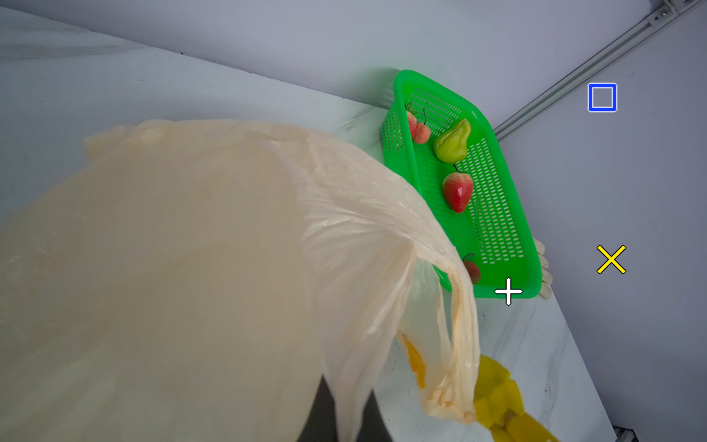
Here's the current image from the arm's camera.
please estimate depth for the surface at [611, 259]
Its depth is about 0.564 m.
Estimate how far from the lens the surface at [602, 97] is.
The depth is 0.571 m.
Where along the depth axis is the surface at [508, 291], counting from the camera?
Maybe 0.370 m.
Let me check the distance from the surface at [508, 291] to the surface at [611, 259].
Around 0.409 m.
